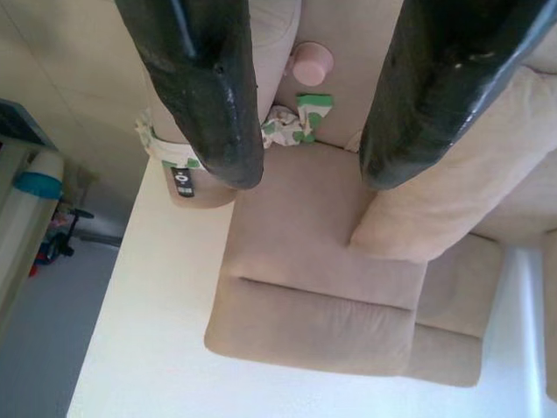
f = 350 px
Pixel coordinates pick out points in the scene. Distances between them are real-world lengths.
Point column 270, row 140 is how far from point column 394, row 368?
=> 29.0 inches
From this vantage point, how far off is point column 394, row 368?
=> 39.8 inches
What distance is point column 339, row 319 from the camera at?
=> 38.7 inches
